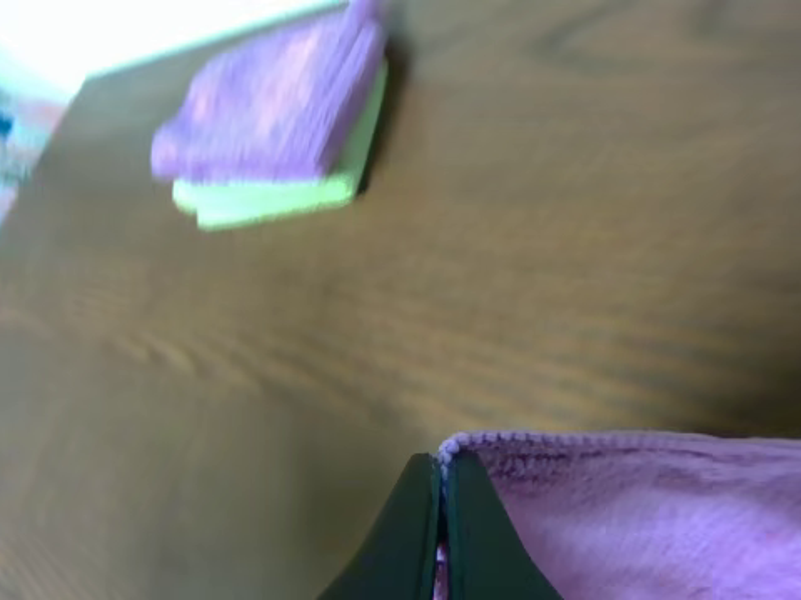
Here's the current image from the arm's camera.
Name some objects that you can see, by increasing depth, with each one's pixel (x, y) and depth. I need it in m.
1. folded purple cloth: [282, 104]; 0.354 m
2. folded green cloth: [234, 204]; 0.393 m

